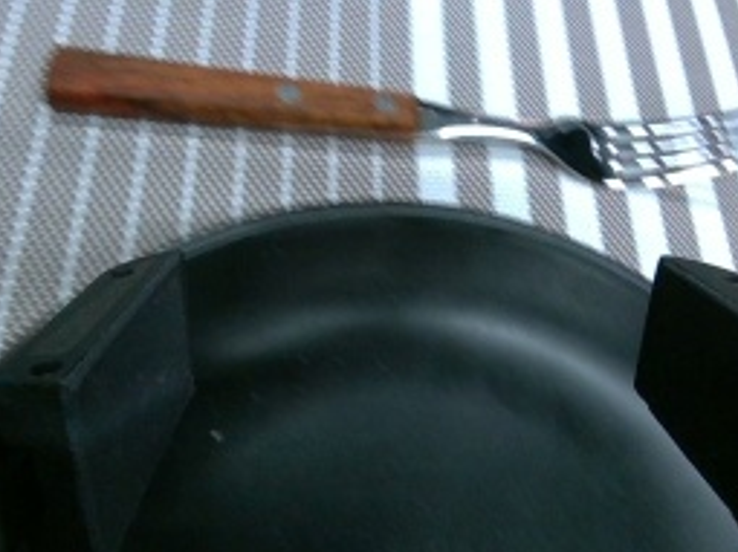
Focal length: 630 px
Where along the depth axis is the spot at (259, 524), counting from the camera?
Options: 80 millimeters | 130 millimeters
130 millimeters
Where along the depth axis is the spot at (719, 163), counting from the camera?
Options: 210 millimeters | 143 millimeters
210 millimeters
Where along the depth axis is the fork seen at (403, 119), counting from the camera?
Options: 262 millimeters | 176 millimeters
176 millimeters
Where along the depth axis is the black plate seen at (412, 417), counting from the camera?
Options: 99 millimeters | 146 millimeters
146 millimeters
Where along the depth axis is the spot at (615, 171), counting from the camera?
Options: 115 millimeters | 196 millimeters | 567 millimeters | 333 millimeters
196 millimeters
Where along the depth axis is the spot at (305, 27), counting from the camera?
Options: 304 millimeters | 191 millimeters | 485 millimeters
191 millimeters
